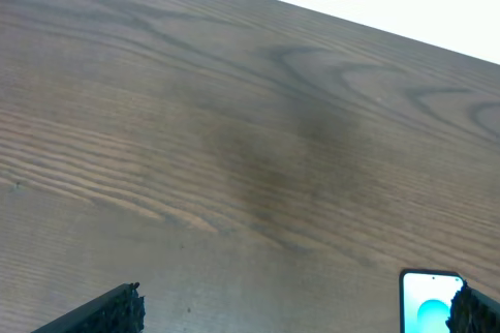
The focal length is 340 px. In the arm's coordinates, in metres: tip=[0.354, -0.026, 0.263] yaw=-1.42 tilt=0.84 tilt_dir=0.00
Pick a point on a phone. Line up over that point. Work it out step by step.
Phone: pixel (429, 285)
Going straight down, the gripper lands at: (252, 312)
Gap right in the picture ~ 0.195 m
Gap up in the picture ~ 0.030 m
Picture right, in the arm's axes = (cos(yaw), sin(yaw)) = (cos(-1.42), sin(-1.42)) = (0.150, -0.989)
Picture up, in the arm's axes = (-sin(yaw), cos(yaw)) = (0.989, 0.150)
Move = gap right * picture right + gap up * picture up = 0.195 * (0.150, -0.989) + 0.030 * (0.989, 0.150) = (0.059, -0.188) m
Goal = tip + move = (0.354, -0.026) + (0.059, -0.188) = (0.413, -0.214) m
Length of the move = sqrt(0.059**2 + (-0.188)**2) = 0.197 m
Lined up to begin with (within 0.02 m)? 0.197 >= 0.02, so no
